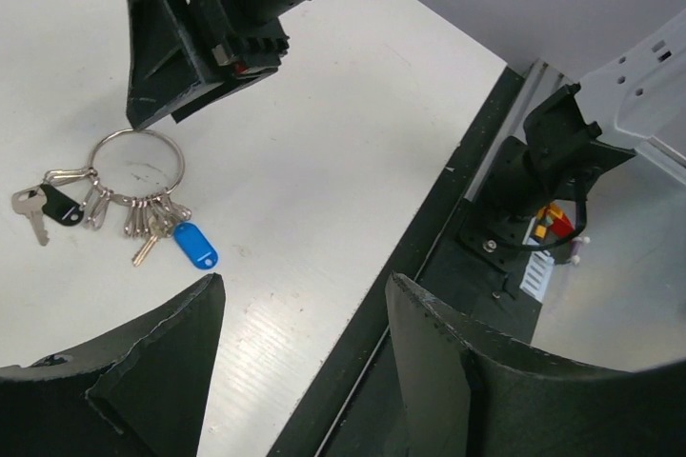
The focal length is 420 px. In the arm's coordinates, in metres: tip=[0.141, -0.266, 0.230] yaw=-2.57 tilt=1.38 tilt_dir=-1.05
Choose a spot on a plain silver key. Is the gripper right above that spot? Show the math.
Plain silver key: at (28, 199)
Going straight down, the gripper lands at: (239, 375)
Offset right in the picture ~ -0.186 m
Offset up in the picture ~ 0.127 m
Picture right, in the arm's axes = (cos(yaw), sin(yaw)) = (cos(-2.57), sin(-2.57)) = (-0.841, -0.541)
Picture up, in the arm's axes = (-sin(yaw), cos(yaw)) = (0.541, -0.841)
Move = offset right * picture right + offset up * picture up = -0.186 * (-0.841, -0.541) + 0.127 * (0.541, -0.841) = (0.225, -0.006) m
Goal = tip + move = (0.141, -0.266) + (0.225, -0.006) = (0.366, -0.272) m
Distance to move = sqrt(0.225**2 + (-0.006)**2) = 0.225 m
Lined up (within 0.02 m)? 0.225 >= 0.02, so no
